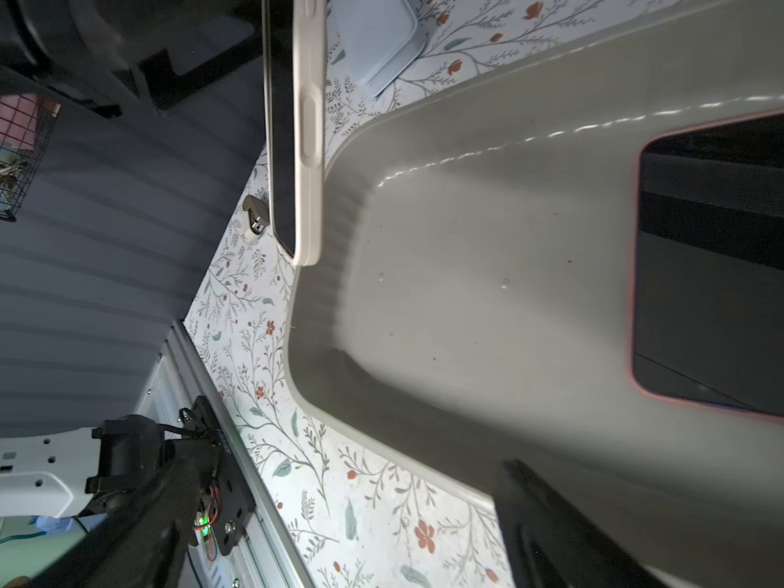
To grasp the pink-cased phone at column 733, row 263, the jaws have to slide right.
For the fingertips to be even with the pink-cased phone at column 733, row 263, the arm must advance 0.10 m.
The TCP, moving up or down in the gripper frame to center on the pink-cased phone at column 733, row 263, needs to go 0.02 m up.
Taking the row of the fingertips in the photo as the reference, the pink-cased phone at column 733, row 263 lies above it.
